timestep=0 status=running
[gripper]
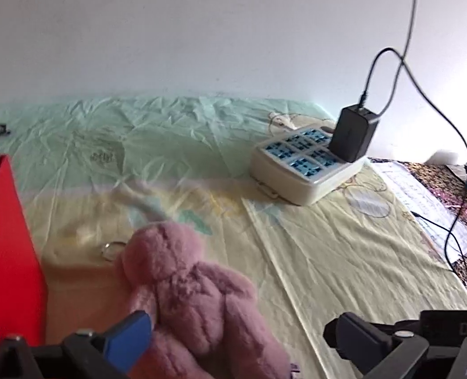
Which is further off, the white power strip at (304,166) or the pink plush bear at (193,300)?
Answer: the white power strip
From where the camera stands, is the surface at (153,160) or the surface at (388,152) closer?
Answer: the surface at (153,160)
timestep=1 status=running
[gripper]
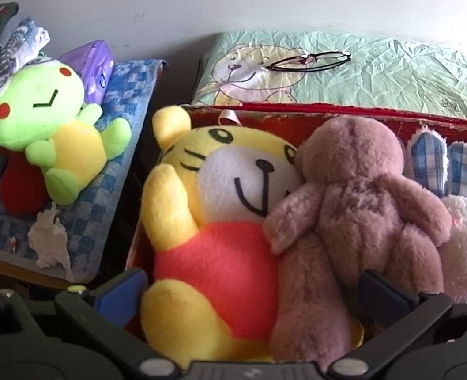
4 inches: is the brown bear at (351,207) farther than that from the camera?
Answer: yes
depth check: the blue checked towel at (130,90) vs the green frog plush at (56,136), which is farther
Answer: the blue checked towel
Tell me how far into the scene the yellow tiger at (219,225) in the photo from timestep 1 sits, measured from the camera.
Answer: 7.2 inches
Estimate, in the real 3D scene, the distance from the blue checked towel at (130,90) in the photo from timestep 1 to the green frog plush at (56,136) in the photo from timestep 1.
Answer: 7.7 inches
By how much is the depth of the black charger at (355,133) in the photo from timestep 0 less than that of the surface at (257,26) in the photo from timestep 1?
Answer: 6.8 inches
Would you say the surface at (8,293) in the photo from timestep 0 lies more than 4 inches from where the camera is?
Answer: yes
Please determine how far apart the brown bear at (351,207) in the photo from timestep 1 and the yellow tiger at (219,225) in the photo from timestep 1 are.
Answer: 2.9 inches
